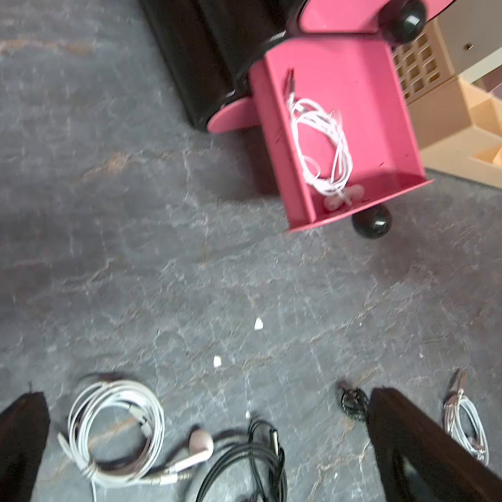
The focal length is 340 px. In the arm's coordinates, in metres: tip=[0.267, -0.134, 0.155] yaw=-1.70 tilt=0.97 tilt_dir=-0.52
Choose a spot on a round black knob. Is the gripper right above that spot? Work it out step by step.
Round black knob: at (401, 19)
Spot straight below the gripper: (96, 386)
Gap right in the image ~ 0.139 m
Gap up in the image ~ 0.208 m
Image right, in the arm's axes = (cos(yaw), sin(yaw)) = (cos(-1.70), sin(-1.70)) = (-0.129, -0.992)
Image up, in the arm's axes = (-sin(yaw), cos(yaw)) = (0.992, -0.129)
Move = gap right * image right + gap up * image up = 0.139 * (-0.129, -0.992) + 0.208 * (0.992, -0.129) = (0.188, -0.165) m
Goal = tip + move = (0.267, -0.134) + (0.188, -0.165) = (0.455, -0.299) m
Distance to move = sqrt(0.188**2 + (-0.165)**2) = 0.250 m
Lined up (within 0.02 m)? 0.250 >= 0.02, so no
